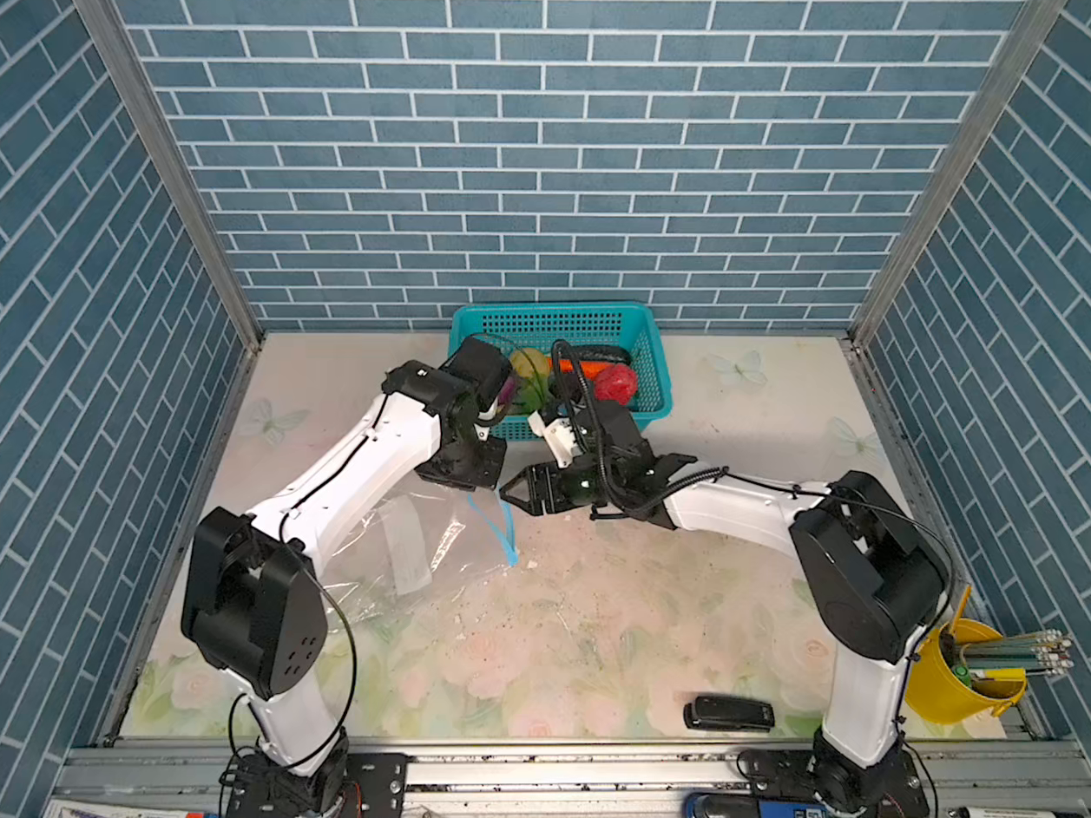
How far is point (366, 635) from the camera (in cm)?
87.1
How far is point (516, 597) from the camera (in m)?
0.911
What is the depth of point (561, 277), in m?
1.166
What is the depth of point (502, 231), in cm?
108.6
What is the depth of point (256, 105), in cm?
91.8
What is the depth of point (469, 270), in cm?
116.4
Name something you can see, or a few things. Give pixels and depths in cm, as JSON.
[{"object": "bundle of pencils", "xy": [1038, 651], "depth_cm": 69.4}, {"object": "black stapler", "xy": [736, 711], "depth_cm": 78.4}]
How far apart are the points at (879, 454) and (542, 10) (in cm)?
85.7
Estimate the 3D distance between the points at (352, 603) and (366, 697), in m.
0.119
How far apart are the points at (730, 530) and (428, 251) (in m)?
0.733
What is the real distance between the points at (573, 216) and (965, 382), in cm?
66.6
